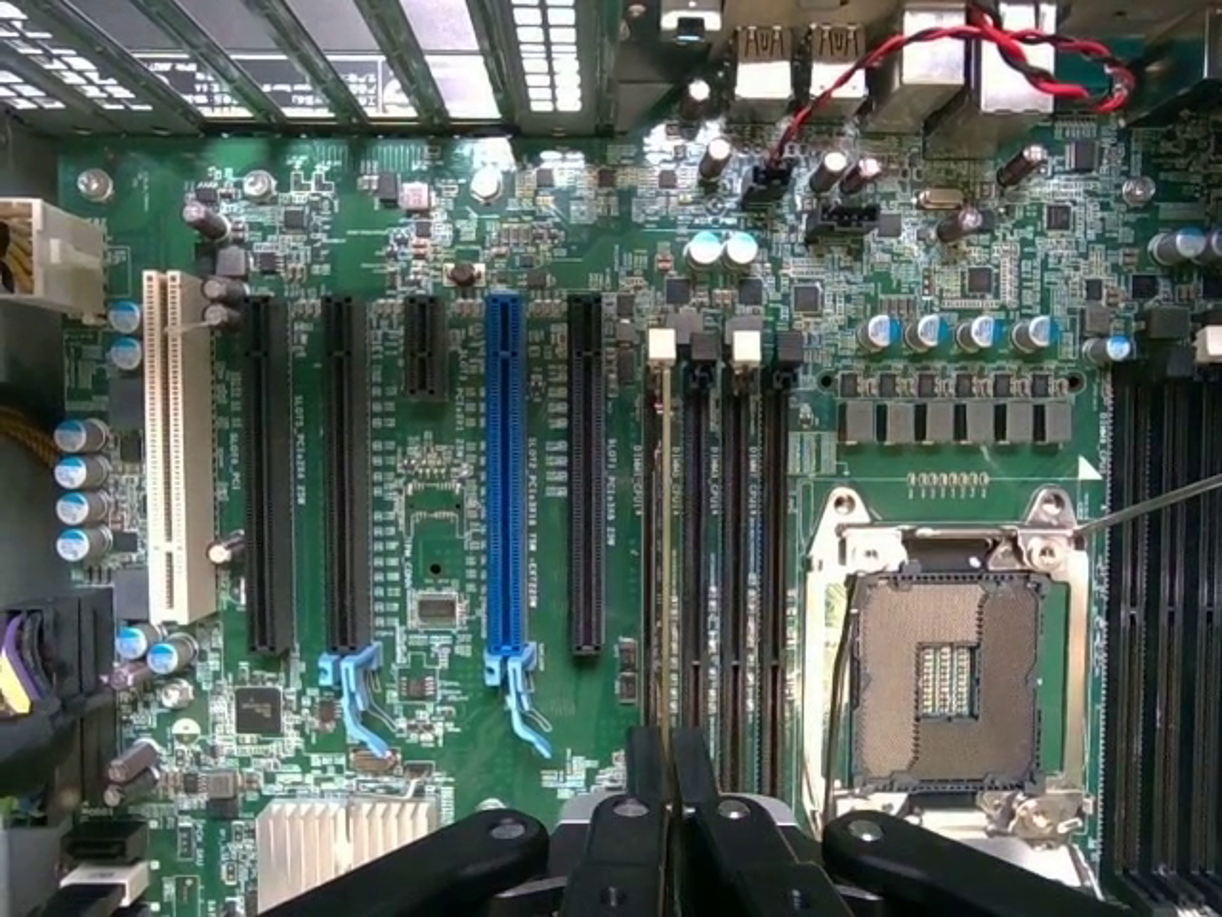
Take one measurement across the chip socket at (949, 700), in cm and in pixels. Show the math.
Physical size ~ 5.8 cm
Edges: (949, 574), (949, 789)
Apparent size = 789 - 574 = 215 px
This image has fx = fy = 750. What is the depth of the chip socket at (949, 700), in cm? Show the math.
Distance from the camera = focal length * physical size / apparent size = 750 * 5.8 / 215 = 20.2 cm
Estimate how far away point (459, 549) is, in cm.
19.8
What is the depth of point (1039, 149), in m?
0.184
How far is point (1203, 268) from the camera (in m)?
0.198
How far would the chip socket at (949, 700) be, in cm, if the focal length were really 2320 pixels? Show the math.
Distance from the camera = focal length * physical size / apparent size = 2320 * 5.8 / 215 = 62.6 cm
